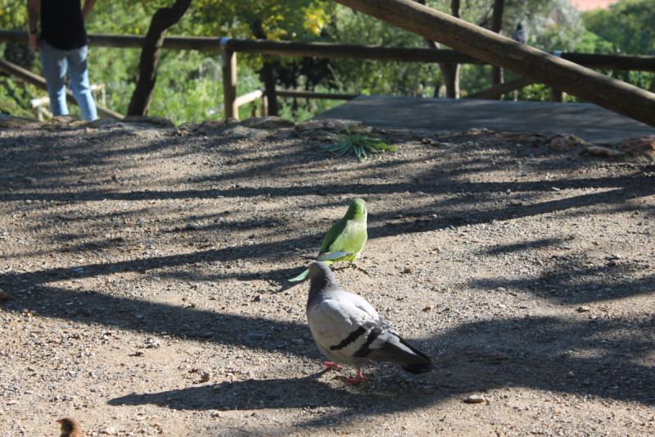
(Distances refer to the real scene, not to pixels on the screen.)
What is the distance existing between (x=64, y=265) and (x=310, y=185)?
1832mm

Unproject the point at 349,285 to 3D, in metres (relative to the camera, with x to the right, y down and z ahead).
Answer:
(0.12, 0.37, 3.03)

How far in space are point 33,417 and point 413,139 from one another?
12.6 feet

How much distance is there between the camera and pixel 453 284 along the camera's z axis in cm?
298

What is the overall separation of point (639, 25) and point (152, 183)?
17975 millimetres

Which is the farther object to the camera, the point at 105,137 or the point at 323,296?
the point at 105,137

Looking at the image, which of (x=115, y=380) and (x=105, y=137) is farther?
(x=105, y=137)

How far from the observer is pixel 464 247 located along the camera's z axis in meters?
3.38

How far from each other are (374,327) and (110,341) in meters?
1.30

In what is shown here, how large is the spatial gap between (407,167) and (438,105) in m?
2.09

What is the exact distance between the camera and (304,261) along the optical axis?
10.7 feet

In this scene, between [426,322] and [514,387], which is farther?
[426,322]

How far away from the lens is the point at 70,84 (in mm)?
5562

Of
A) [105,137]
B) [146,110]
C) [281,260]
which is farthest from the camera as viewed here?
[146,110]

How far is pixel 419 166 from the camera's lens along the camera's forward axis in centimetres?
458

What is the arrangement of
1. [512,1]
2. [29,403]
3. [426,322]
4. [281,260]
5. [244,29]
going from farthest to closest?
[512,1] → [244,29] → [281,260] → [426,322] → [29,403]

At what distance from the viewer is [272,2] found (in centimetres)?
784

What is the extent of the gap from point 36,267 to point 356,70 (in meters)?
9.33

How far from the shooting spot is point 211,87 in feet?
41.2

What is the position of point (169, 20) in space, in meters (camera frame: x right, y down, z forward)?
(-1.78, -2.21, 6.21)

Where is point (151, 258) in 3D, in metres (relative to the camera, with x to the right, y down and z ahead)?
(-1.06, 0.24, 3.35)

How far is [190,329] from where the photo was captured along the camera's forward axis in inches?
105

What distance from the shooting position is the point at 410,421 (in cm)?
194
